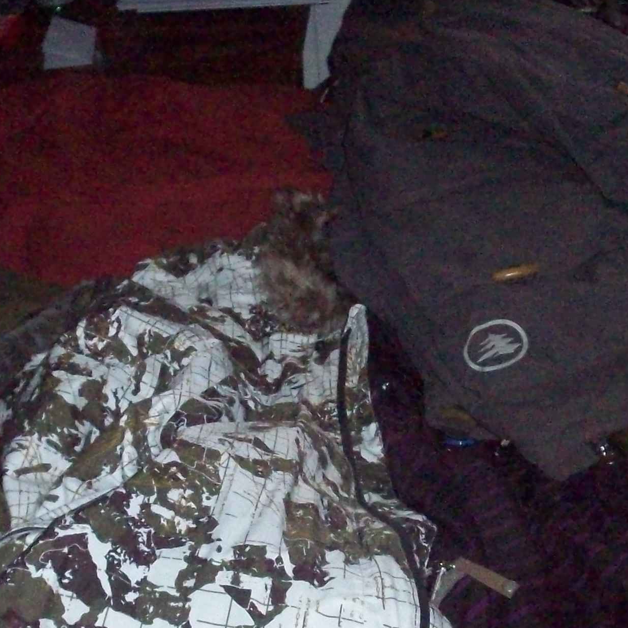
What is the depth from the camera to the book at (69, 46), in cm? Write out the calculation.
Edge pixels: (42, 42), (97, 42)
Actual span parallel to the image plane ≈ 7.1 cm
Apparent span = 97 − 42 = 55 px
Focal length ≈ 1650 px
Depth = focal length × actual span ÷ apparent span = 1650 × 7.1 ÷ 55 = 213.0 cm
